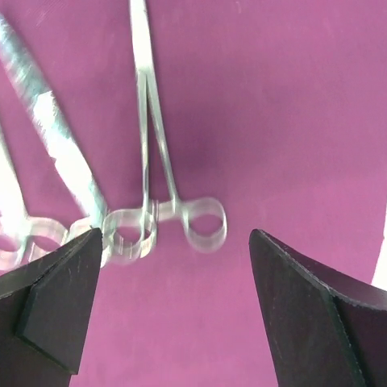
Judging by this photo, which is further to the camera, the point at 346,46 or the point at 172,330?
the point at 172,330

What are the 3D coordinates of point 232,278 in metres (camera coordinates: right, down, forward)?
(0.025, 0.056, 0.211)

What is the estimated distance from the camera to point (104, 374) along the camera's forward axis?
25.6 centimetres

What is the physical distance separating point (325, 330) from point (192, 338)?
18.4 cm

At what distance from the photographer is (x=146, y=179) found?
0.564ft

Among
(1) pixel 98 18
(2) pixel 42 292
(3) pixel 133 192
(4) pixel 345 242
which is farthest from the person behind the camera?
(4) pixel 345 242

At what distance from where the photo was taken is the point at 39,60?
0.462ft

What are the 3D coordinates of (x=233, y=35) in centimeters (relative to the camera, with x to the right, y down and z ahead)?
(1.8, -7.0, 14.2)

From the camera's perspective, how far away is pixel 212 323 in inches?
9.14

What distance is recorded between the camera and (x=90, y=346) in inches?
9.35

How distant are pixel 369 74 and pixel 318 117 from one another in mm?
29

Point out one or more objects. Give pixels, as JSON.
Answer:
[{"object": "ring-handled forceps", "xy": [67, 157]}]

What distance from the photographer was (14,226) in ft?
0.595

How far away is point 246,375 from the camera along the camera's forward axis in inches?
10.49

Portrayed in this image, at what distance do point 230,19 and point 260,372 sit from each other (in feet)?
0.859

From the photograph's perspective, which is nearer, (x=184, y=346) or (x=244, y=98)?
(x=244, y=98)

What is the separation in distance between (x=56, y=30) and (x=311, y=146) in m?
0.135

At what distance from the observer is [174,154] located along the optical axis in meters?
0.167
